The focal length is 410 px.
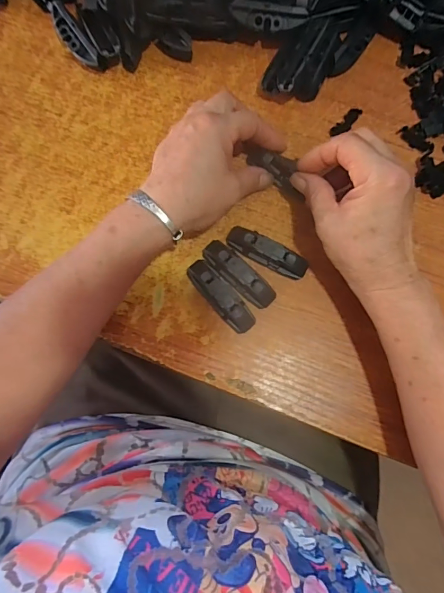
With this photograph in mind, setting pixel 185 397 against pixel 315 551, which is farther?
pixel 185 397

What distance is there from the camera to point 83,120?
0.378 m

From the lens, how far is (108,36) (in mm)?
367

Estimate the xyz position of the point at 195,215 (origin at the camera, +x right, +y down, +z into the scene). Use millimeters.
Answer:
(-20, -61, 306)

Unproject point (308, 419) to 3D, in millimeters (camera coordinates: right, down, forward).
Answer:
(73, 104, 343)

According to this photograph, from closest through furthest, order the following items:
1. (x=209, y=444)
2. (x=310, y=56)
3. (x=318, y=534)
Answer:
(x=318, y=534), (x=310, y=56), (x=209, y=444)

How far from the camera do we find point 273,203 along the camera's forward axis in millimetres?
369

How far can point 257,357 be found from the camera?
35.0 cm

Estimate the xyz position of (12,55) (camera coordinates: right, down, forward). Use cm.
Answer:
(-20.0, -22.9, 38.6)

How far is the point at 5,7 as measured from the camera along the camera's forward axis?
1.288 feet

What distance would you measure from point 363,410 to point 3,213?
35.9 cm

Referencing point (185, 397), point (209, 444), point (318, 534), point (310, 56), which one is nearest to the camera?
point (318, 534)

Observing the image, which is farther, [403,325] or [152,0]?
[152,0]

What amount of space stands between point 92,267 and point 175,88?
8.33 inches

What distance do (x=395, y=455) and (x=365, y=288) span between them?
148 millimetres

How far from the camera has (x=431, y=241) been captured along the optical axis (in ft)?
1.207

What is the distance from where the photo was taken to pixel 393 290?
289 mm

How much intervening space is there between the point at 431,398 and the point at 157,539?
0.198 metres

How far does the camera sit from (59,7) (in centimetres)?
37.1

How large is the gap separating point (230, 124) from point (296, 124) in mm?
99

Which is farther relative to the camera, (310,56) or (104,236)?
(310,56)

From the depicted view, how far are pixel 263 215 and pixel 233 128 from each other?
84mm

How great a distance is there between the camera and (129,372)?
443 millimetres
